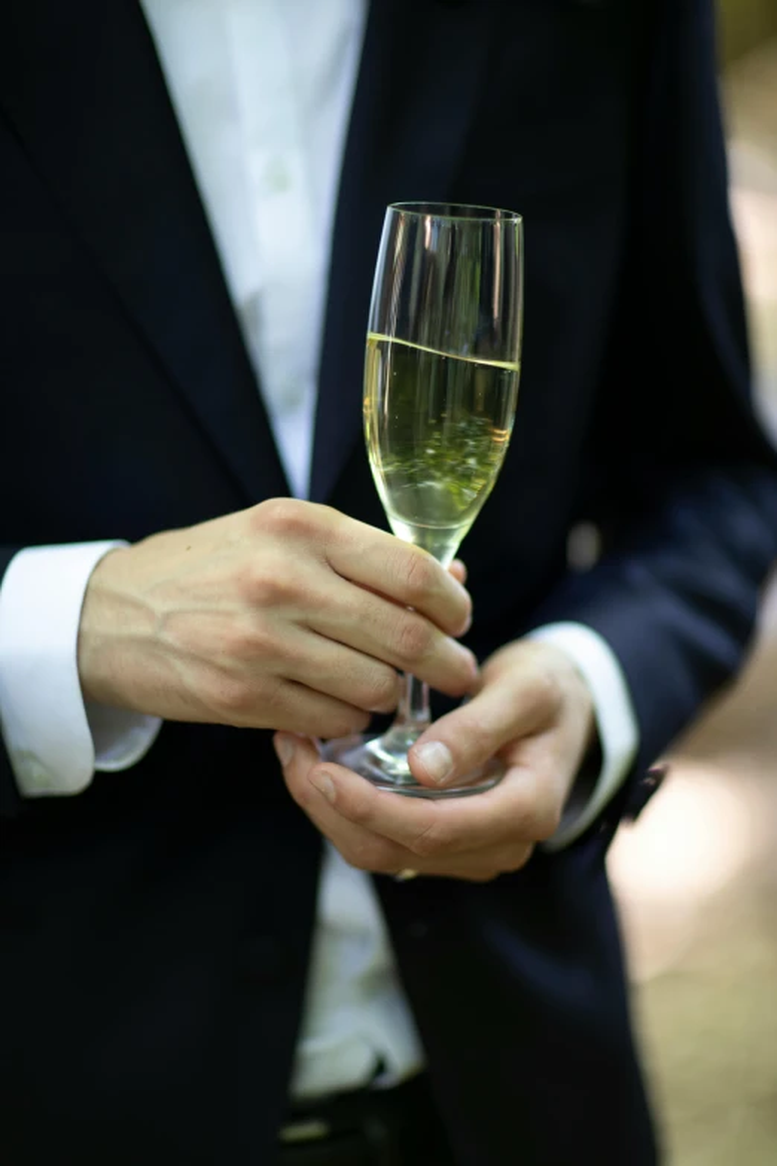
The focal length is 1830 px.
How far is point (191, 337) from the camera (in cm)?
72.0
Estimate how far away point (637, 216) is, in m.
0.871
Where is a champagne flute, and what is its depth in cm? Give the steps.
Location: (438, 413)
Edge pixels: (402, 792), (456, 207)
Apparent size = sqrt((456 - 402)**2 + (792 - 207)**2) = 587 px
Real size ~ 20.7 cm
Depth = focal length * real size / apparent size = 1830 * 20.7 / 587 = 64.5 cm
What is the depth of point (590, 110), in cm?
82.3
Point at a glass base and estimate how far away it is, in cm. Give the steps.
Location: (396, 766)
Edge pixels: (323, 748), (493, 787)
Apparent size = sqrt((493 - 323)**2 + (787 - 748)**2) = 174 px
Real size ~ 6.7 cm
Depth = focal length * real size / apparent size = 1830 * 6.7 / 174 = 70.5 cm
